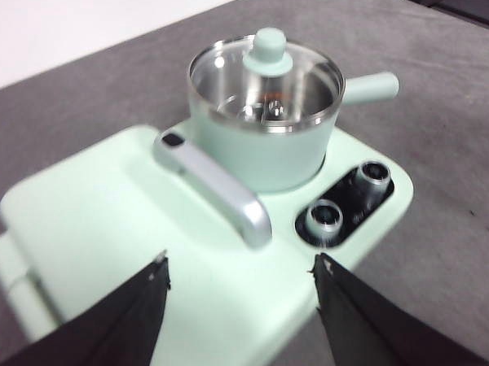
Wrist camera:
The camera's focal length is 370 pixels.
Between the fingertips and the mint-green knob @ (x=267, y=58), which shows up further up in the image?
The mint-green knob @ (x=267, y=58)
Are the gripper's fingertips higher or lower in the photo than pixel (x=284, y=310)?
Higher
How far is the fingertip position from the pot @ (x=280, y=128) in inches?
8.5in
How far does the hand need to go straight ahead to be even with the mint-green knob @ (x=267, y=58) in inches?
10.2in
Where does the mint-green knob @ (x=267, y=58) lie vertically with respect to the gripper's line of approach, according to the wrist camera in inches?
Up: 2.1in
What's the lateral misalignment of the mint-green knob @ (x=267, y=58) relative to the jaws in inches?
Right: 0.9in
